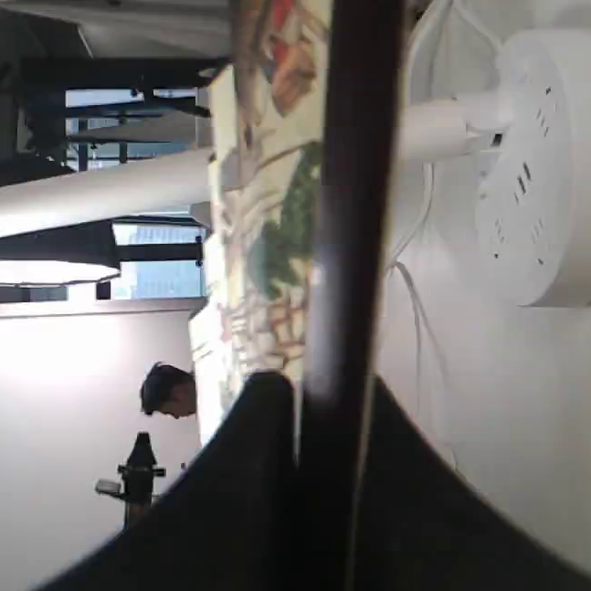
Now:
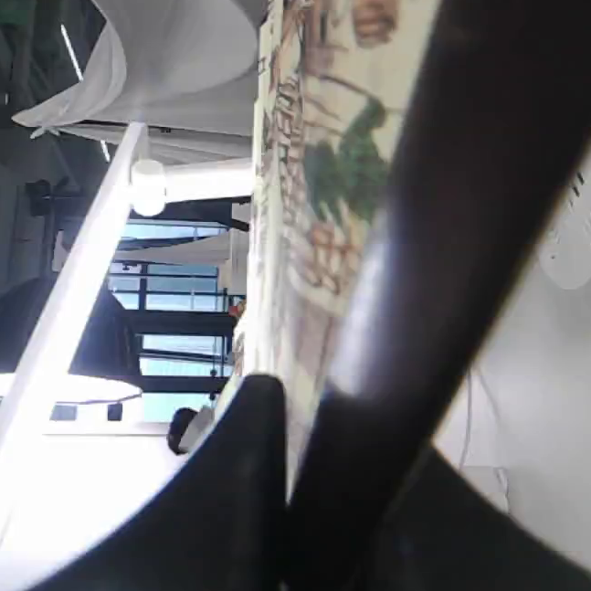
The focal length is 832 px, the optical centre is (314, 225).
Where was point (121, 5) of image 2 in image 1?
out of view
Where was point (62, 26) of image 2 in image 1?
out of view
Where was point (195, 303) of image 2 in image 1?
hidden
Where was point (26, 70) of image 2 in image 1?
out of view
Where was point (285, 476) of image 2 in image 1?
on the gripper
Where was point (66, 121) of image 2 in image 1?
out of view
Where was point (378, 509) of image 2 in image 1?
on the gripper
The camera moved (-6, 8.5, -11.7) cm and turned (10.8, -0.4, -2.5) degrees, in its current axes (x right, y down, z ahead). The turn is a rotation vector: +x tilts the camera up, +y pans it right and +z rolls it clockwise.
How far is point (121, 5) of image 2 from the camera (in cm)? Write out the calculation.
In image 1: out of view, so can't triangulate
Estimated depth ≈ 177.0 cm
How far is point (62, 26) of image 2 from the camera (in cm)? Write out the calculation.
In image 1: out of view, so can't triangulate
Estimated depth ≈ 484.4 cm
